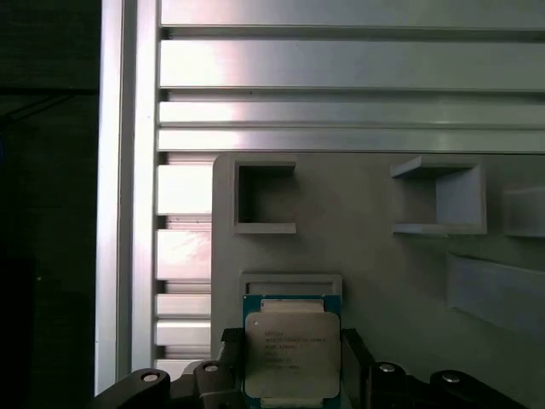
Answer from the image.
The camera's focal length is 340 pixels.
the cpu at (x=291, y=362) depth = 15 cm
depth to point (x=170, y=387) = 11 cm
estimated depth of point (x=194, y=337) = 21 cm
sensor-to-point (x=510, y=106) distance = 21 cm
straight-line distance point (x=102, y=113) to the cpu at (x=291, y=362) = 18 cm
